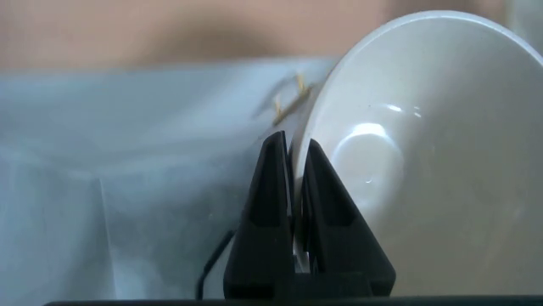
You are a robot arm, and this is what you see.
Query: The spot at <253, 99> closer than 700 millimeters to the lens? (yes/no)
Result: yes
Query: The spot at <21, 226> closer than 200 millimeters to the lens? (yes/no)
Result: no
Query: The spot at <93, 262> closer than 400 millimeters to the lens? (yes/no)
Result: no
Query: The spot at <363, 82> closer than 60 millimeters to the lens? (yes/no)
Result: no
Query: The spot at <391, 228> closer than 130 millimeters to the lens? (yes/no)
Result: no
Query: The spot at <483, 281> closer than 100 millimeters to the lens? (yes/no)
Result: no
